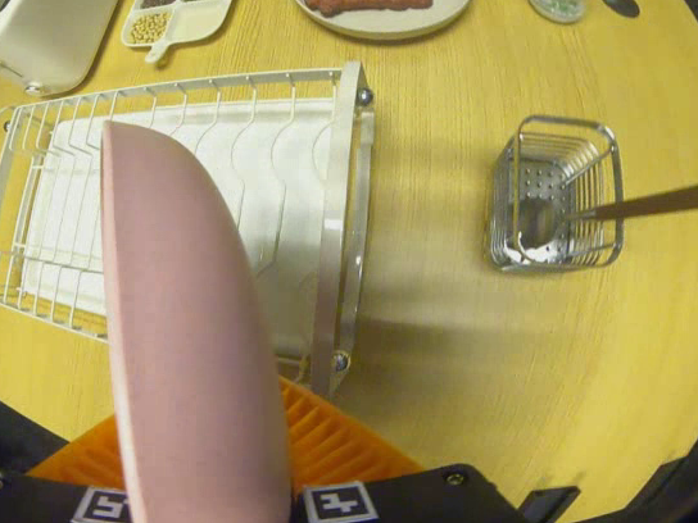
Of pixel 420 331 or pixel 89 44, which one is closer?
pixel 420 331

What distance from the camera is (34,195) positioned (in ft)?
1.319

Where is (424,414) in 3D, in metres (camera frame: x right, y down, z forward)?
(0.067, 0.140, 0.316)

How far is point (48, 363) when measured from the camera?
0.376 meters

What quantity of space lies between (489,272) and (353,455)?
253 mm

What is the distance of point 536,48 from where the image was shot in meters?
0.335

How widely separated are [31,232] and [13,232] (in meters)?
0.043

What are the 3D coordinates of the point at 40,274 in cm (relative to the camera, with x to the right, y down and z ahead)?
(-33.9, 2.7, 37.9)

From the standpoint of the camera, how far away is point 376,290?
33.5 centimetres

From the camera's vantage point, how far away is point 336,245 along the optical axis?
8.54 inches

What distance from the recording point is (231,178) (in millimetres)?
364

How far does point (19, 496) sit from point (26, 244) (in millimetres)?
462

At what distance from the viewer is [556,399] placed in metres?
0.298

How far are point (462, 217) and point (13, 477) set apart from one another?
0.331 metres

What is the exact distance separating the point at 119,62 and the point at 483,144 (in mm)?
442

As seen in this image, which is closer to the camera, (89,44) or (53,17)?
(53,17)

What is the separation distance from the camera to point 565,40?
331 millimetres

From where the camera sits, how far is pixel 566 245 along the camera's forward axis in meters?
0.293

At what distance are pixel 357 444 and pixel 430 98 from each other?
33.3cm

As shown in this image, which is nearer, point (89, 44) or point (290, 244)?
point (290, 244)

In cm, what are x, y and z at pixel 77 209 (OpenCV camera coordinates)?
(-29.3, -6.1, 38.6)
